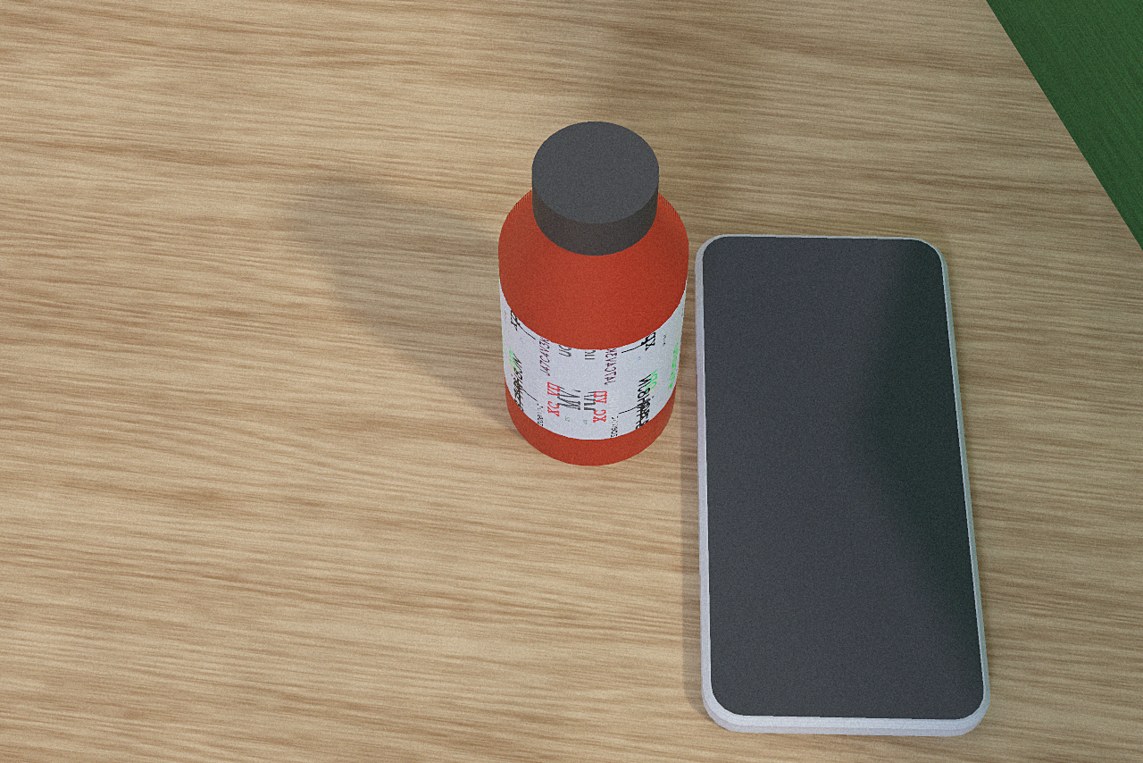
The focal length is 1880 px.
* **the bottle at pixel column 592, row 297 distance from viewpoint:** 45.2 cm
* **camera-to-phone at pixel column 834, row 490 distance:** 50.4 cm
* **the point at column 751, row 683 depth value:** 47.6 cm
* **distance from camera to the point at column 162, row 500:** 51.1 cm
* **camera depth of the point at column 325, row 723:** 47.8 cm
